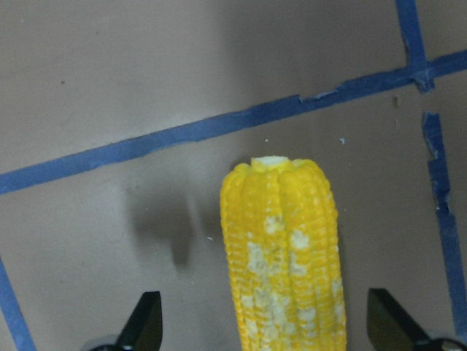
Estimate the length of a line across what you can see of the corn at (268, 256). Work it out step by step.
True span ≈ 4.7 cm
Endpoints: (228, 260), (337, 250)
Span in pixels = sqrt((337 - 228)^2 + (260 - 250)^2) = 109 px
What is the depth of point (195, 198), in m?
0.176
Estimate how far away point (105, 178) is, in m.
0.172
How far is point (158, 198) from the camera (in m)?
0.175
